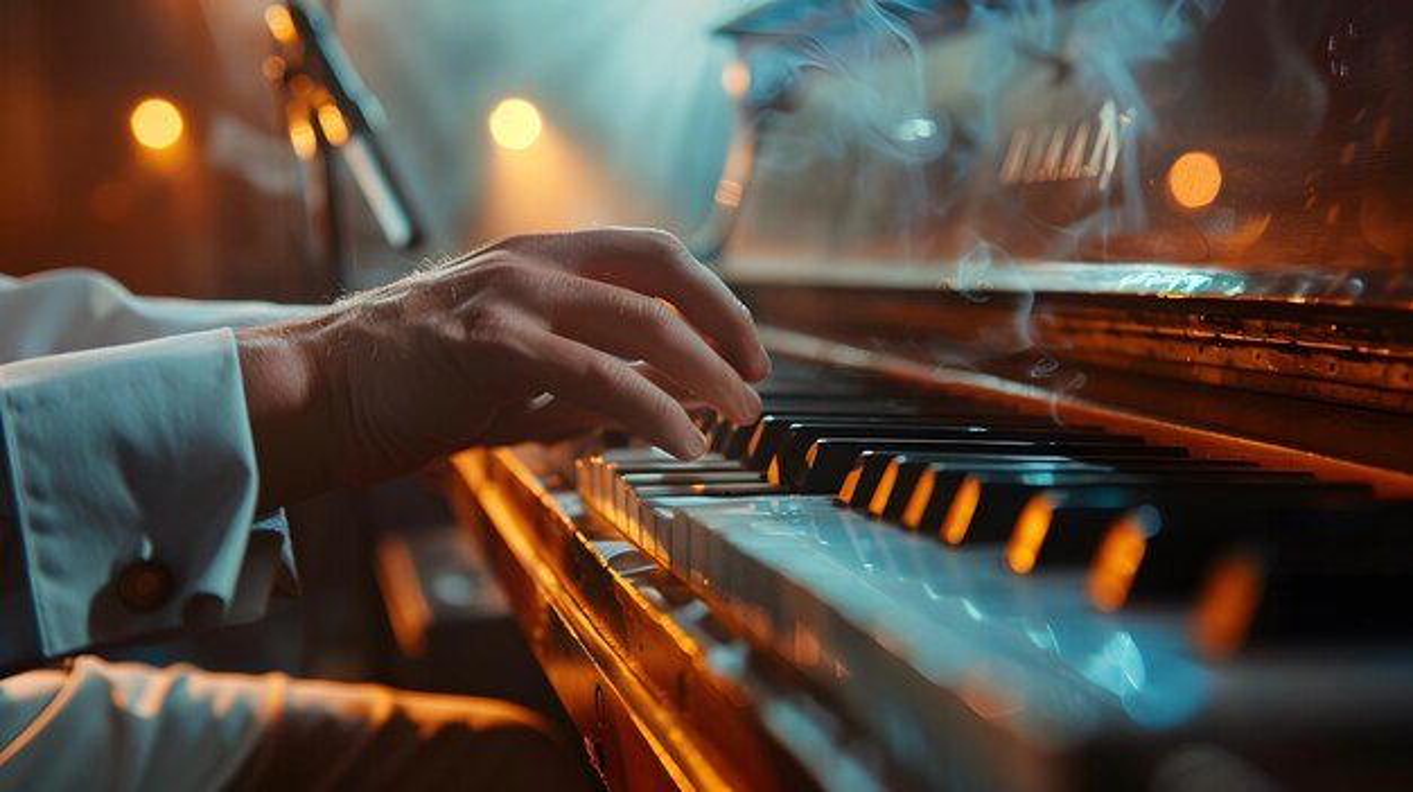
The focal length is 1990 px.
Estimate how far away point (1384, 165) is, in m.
0.387
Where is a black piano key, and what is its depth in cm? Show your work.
Position in the image: (843, 456)
Endpoints: (770, 465), (1186, 452)
Size in the image = sqrt((1186 - 770)^2 + (465 - 452)^2) = 416 px
Real size ≈ 8.5 cm
Depth = focal length * real size / size in the image = 1990 * 8.5 / 416 = 40.7 cm
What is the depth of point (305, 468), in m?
0.423
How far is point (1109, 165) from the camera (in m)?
0.482
